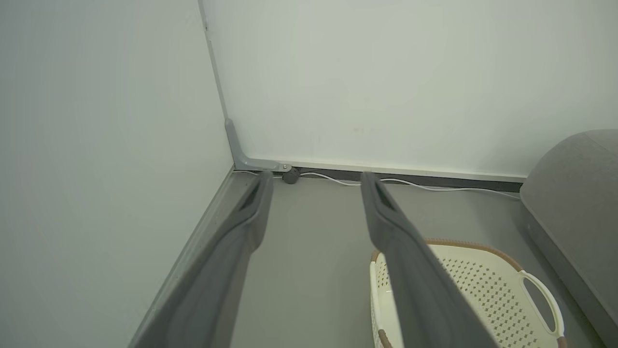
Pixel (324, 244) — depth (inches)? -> 23.1 in.
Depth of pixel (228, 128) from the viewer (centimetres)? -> 66.9 cm.
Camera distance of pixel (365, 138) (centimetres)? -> 69.3 cm.
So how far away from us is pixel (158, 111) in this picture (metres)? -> 0.406 m.
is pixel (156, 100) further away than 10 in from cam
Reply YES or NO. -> YES.
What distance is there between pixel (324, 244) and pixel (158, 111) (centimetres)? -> 45.8 cm.
